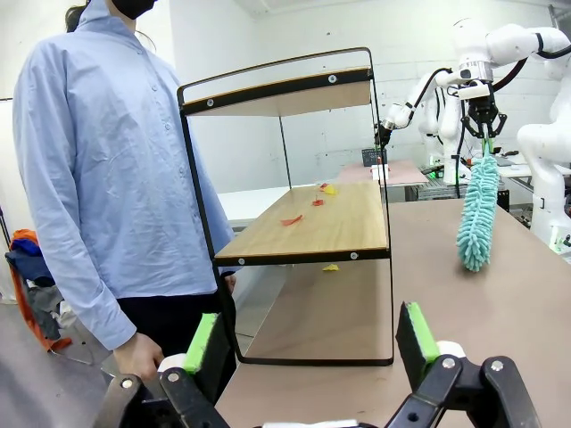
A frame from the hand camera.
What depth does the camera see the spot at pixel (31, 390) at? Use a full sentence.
The depth at the spot at pixel (31, 390) is 1342 mm.
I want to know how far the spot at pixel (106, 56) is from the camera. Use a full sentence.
Looking through the camera, the spot at pixel (106, 56) is about 467 mm away.
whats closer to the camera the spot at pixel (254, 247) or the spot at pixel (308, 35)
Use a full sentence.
Between the spot at pixel (254, 247) and the spot at pixel (308, 35), the one that comes first in depth is the spot at pixel (254, 247).
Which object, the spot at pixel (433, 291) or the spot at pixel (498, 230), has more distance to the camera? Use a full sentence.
Checking the spot at pixel (433, 291) against the spot at pixel (498, 230), the farther from the camera turns out to be the spot at pixel (498, 230).
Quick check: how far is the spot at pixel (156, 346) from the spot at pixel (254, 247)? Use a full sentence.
The spot at pixel (254, 247) lies at a distance from the spot at pixel (156, 346) of about 295 mm.
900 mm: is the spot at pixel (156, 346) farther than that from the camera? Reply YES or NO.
NO.
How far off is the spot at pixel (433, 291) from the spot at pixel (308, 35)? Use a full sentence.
Taking depth into account, the spot at pixel (308, 35) and the spot at pixel (433, 291) are 3388 mm apart.
